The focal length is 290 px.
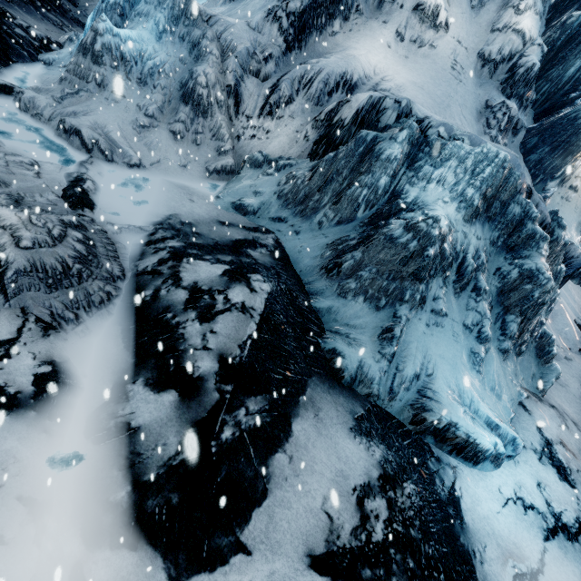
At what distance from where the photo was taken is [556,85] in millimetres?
17672

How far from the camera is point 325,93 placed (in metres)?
12.3

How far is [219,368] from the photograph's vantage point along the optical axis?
522cm

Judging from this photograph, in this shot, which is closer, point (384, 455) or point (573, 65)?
point (384, 455)

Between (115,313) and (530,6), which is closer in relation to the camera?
(115,313)

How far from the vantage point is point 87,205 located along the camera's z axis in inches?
296

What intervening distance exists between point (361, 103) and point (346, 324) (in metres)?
7.44

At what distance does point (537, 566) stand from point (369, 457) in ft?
14.2

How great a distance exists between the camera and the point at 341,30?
14961mm

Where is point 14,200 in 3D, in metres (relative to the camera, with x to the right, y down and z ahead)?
(-5.89, -1.92, 6.19)

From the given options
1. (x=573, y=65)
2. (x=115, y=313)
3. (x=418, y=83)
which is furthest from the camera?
(x=573, y=65)

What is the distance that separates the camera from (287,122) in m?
11.9

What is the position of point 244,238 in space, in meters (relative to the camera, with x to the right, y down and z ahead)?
(-1.39, -1.59, 8.83)

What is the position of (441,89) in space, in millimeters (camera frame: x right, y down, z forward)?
(7975, -10610, 15328)

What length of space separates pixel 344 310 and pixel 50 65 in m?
16.1

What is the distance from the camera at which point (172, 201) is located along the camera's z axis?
938 centimetres

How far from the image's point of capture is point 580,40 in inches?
655

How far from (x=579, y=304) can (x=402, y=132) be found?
15.7 meters

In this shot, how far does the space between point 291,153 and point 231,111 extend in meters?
3.00

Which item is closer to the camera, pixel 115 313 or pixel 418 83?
pixel 115 313

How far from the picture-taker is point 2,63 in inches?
431

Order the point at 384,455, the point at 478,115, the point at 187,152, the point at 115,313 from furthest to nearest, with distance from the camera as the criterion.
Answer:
1. the point at 478,115
2. the point at 187,152
3. the point at 115,313
4. the point at 384,455

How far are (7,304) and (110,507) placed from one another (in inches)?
147
